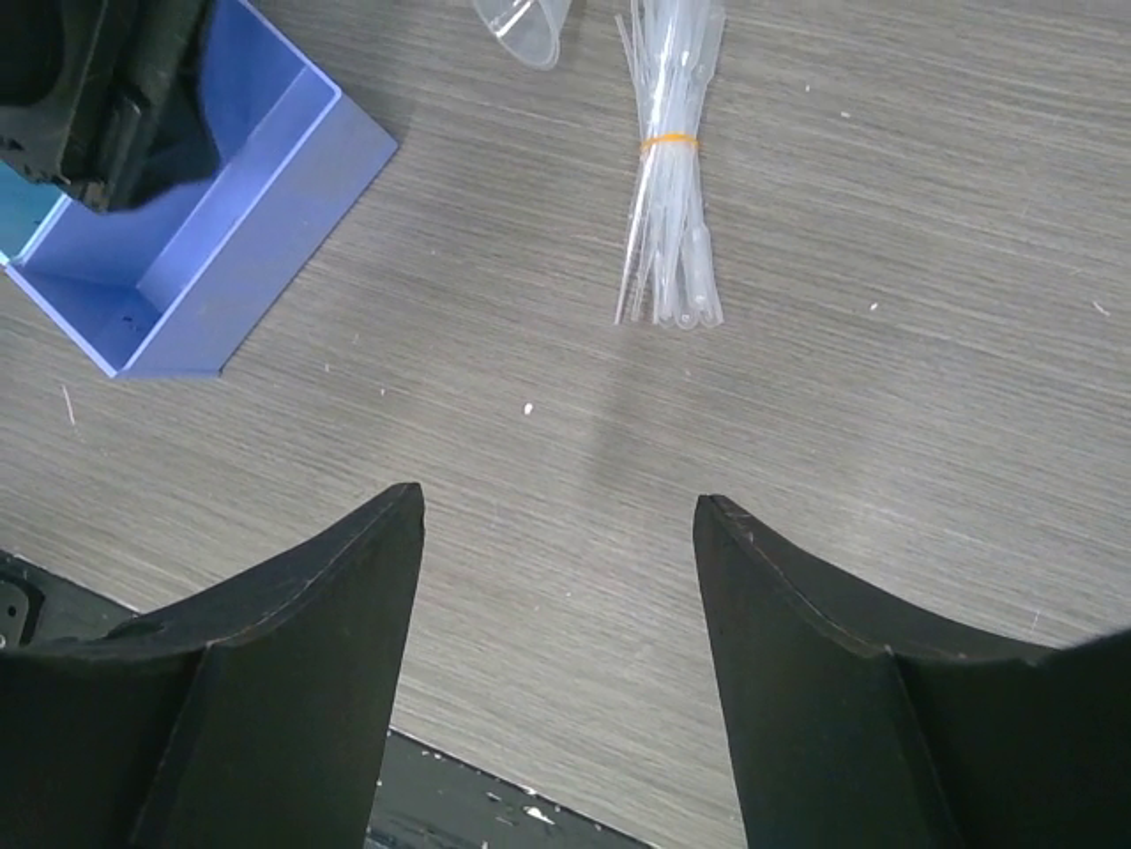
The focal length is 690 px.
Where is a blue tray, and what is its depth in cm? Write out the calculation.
Position in the image: (159, 287)
Edges: (57, 323), (308, 62)
Size in pixels = sqrt((308 - 57)^2 + (323 - 62)^2) = 362 px
Actual size: about 18.3 cm
Depth = focal length * actual size / size in pixels = 690 * 18.3 / 362 = 34.9 cm
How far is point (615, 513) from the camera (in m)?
0.35
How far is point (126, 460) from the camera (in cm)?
40.0
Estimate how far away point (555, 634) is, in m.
0.36
